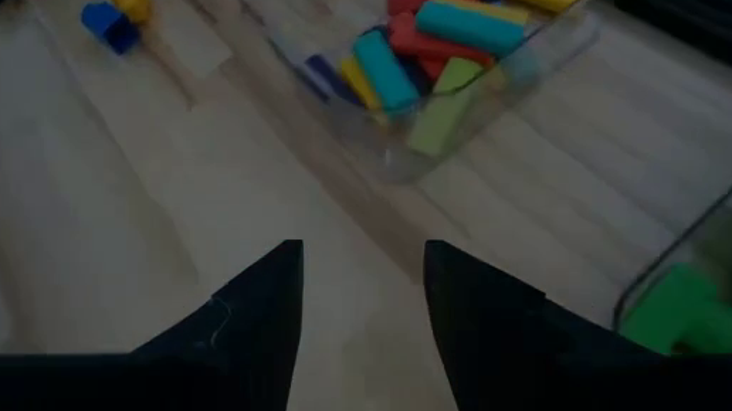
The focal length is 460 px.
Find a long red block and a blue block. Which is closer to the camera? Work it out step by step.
Long red block: pixel (412, 43), depth ≈ 35.4 cm
Blue block: pixel (107, 21), depth ≈ 44.7 cm
Depths: 35.4 < 44.7
Closer: long red block
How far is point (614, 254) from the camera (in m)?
0.283
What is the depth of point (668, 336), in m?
0.205
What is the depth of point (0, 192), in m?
0.414
